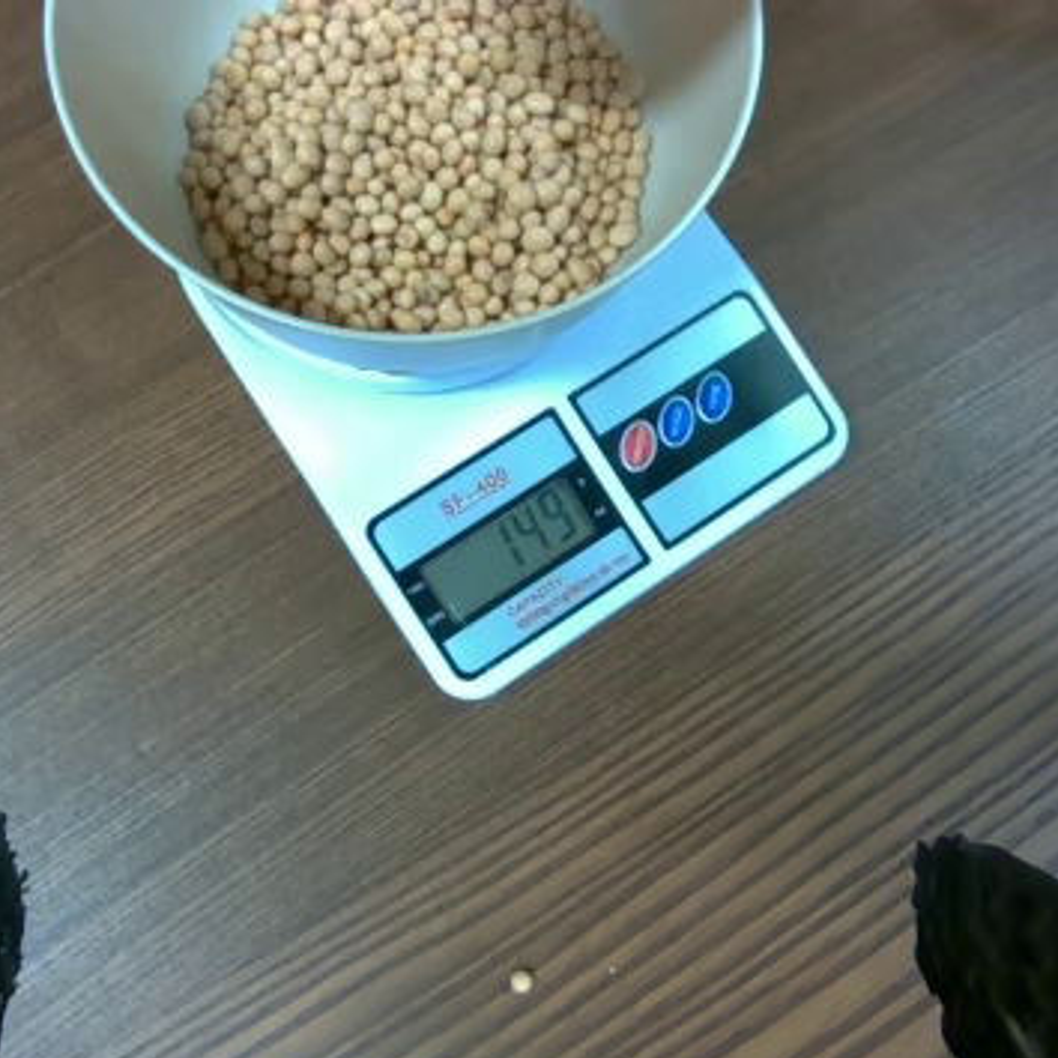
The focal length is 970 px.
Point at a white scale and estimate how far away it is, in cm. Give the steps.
Pixel: (527, 491)
Endpoints: (324, 505), (729, 245)
Span in pixels = √((729 - 324)² + (505 - 245)²) = 481 px
True span ≈ 15.0 cm
Distance from the camera = focal length · true span / span in pixels = 970 · 15.0 / 481 = 30.2 cm
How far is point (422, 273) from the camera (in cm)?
26.6
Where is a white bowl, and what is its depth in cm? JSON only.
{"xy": [135, 49], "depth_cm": 25.1}
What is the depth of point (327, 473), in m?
0.29
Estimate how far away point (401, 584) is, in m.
0.28
